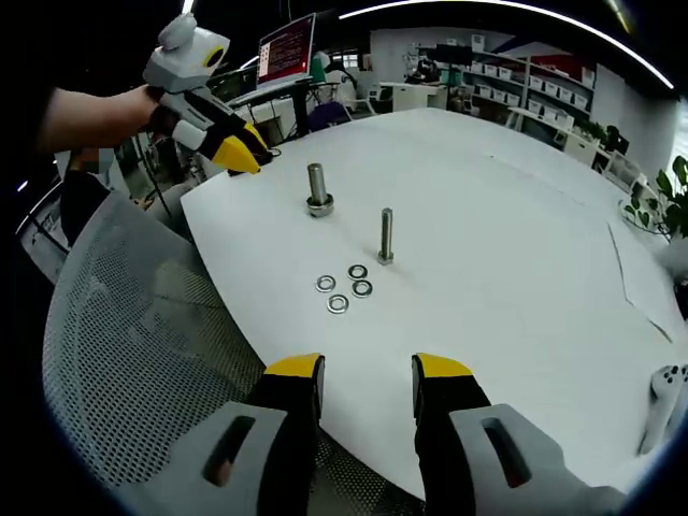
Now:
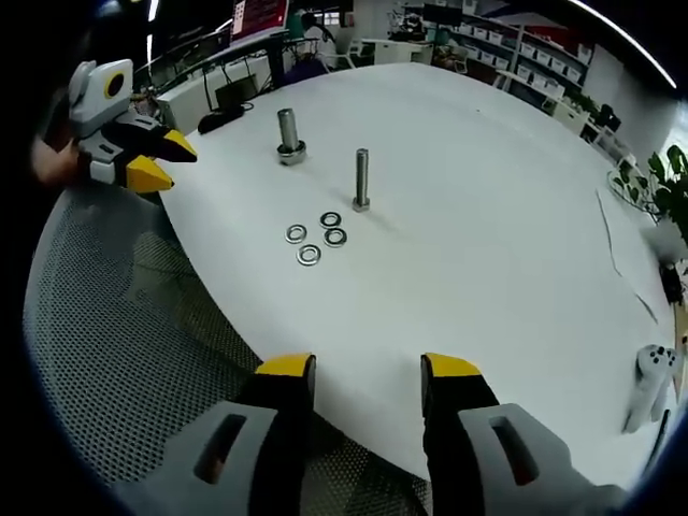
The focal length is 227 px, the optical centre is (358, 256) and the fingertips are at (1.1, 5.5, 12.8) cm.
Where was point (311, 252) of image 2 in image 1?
[340, 301]
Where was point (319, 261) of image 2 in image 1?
[347, 310]
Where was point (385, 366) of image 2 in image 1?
[391, 389]
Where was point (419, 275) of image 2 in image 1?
[438, 322]
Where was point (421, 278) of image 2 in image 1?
[440, 325]
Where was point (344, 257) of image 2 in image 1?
[370, 307]
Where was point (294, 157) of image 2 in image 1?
[322, 210]
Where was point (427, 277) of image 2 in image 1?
[445, 324]
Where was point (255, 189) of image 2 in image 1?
[286, 239]
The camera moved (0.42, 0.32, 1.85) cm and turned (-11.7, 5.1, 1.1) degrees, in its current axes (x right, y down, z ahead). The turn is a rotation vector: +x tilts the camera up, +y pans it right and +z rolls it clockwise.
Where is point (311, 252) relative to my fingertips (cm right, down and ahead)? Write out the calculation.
Match in image 1: (340, 301)
Lens distortion: small
Corrected for the turn = (340, 301) rotated by (11.7, -5.1, -1.1) degrees = (320, 255)
Parallax in x = 320 − 311 = 9 px, too small to triangulate
Depth by eye ≈ 18.3 cm
Right of the camera = (x − centre x) × depth ÷ focal length = (311 − 358) × 18.3 ÷ 227 = -3.8 cm
Down from the camera = (y − centre y) × depth ÷ focal length = (252 − 256) × 18.3 ÷ 227 = -0.3 cm
Offset = (right, down, depth) − fingertips = (-3.8, -0.3, 18.3) − (1.1, 5.5, 12.8) = (-4.9, -5.8, 5.5) cm
Between the fingers? no
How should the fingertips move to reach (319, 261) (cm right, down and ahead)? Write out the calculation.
Match in image 1: (347, 310)
Lens distortion: small
Corrected for the turn = (347, 310) rotated by (11.7, -5.1, -1.1) degrees = (328, 263)
Parallax in x = 328 − 319 = 9 px, too small to triangulate
Depth by eye ≈ 17.8 cm
Right of the camera = (x − centre x) × depth ÷ focal length = (319 − 358) × 17.8 ÷ 227 = -3.1 cm
Down from the camera = (y − centre y) × depth ÷ focal length = (261 − 256) × 17.8 ÷ 227 = 0.4 cm
Offset = (right, down, depth) − fingertips = (-3.1, 0.4, 17.8) − (1.1, 5.5, 12.8) = (-4.2, -5.1, 5.0) cm
Between the fingers? no
